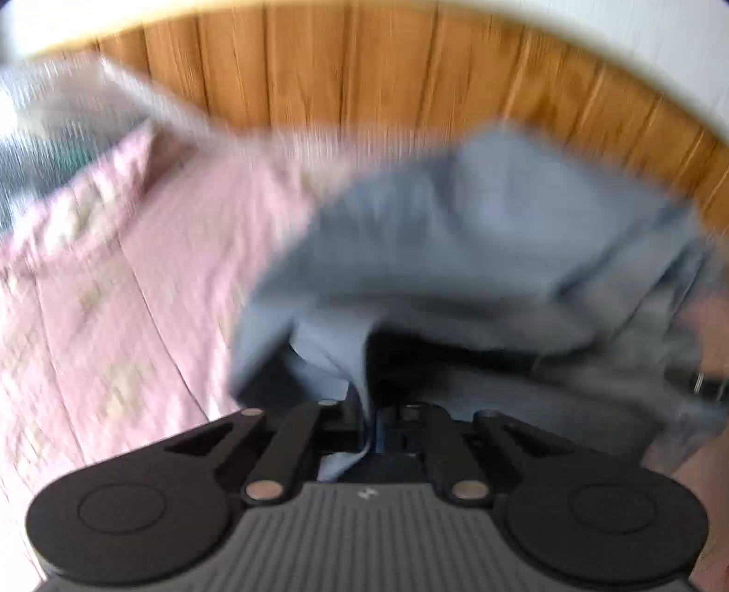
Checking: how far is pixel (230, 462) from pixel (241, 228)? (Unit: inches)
The 3D distance between pixel (230, 462) and pixel (241, 228) comes to 10.0 inches.
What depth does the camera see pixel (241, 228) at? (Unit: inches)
Relative to the camera, pixel (241, 228) sits at a depth of 11.3 inches.
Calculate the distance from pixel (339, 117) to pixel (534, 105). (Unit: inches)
The estimated distance from pixel (534, 105) to pixel (339, 117) is 8.8 inches.
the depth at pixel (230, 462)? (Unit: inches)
From where the picture was taken, pixel (230, 462) is about 2.6 inches away.
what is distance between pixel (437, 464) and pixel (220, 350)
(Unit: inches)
Between pixel (437, 464) and pixel (220, 350), the distance is 8.0 inches.
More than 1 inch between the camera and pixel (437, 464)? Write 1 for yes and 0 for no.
1
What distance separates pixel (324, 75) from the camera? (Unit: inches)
Pixel (324, 75) lies at roughly 12.7 inches from the camera.
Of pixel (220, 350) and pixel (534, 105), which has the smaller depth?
Comparing pixel (220, 350) with pixel (534, 105), the nearer to the camera is pixel (220, 350).
